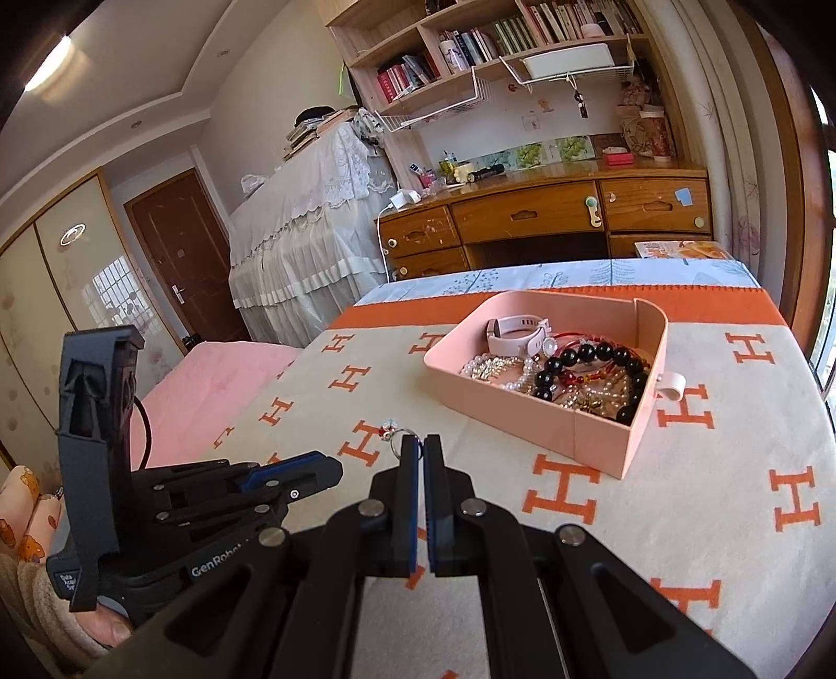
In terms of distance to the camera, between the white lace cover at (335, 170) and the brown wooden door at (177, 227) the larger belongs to the brown wooden door.
